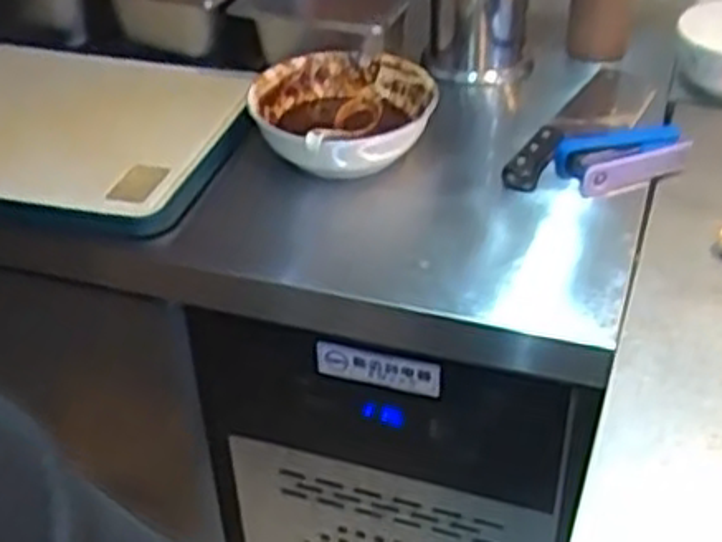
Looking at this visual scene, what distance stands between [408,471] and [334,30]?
0.44 meters

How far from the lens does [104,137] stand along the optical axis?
114.2 cm

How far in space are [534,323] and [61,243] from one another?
1.421 ft

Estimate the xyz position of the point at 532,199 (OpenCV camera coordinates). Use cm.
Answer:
(15.9, -6.7, 92.4)

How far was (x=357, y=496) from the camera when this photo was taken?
99.3 cm

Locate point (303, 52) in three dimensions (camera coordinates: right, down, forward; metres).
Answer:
(-0.061, -0.230, 1.046)

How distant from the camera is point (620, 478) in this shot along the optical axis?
0.68 metres

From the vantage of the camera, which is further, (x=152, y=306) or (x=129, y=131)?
(x=129, y=131)

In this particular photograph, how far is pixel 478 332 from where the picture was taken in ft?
2.60

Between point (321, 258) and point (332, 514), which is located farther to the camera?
point (332, 514)

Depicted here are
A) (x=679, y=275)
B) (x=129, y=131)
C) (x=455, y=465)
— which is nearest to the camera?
(x=679, y=275)

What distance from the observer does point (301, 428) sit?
95.6 cm

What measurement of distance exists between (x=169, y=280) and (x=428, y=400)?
0.827 feet

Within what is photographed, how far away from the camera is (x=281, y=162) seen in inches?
37.01

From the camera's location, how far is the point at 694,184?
3.138ft

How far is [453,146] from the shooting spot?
1029 mm

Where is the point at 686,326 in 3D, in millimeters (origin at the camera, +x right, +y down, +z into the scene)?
(258, 44, 789)

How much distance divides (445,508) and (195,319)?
0.997 ft

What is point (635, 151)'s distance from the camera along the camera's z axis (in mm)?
950

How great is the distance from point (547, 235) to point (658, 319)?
0.433 ft

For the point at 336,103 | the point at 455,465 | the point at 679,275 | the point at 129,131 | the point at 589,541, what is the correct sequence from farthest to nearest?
1. the point at 129,131
2. the point at 336,103
3. the point at 455,465
4. the point at 679,275
5. the point at 589,541

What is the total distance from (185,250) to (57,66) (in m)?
0.41

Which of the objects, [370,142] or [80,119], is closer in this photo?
[370,142]
